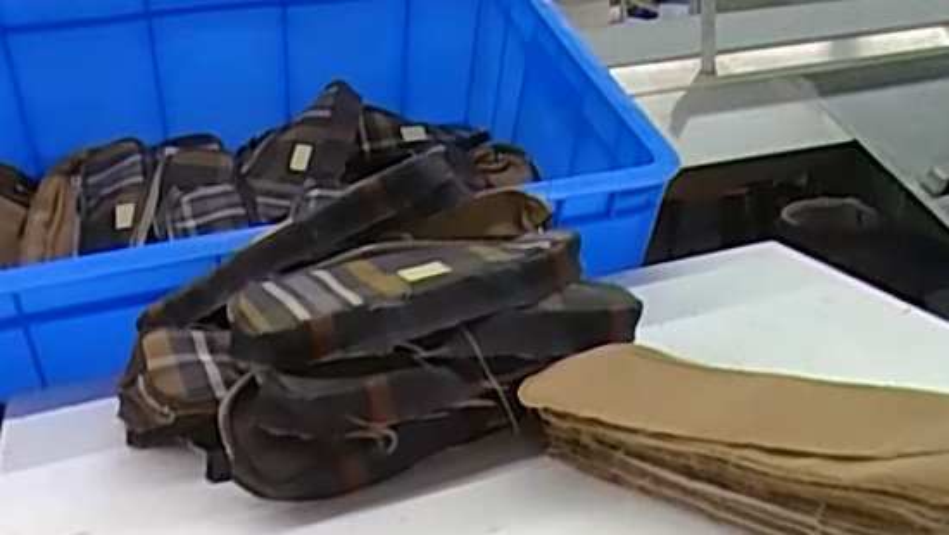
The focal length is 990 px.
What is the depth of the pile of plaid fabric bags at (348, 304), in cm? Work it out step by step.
Endpoints: (128, 444), (548, 212)
True size ≈ 25.3 cm
Size in the image = sqrt((548 - 128)^2 + (444 - 212)^2) = 480 px
Distance = focal length * true size / size in the image = 990 * 25.3 / 480 = 52.2 cm
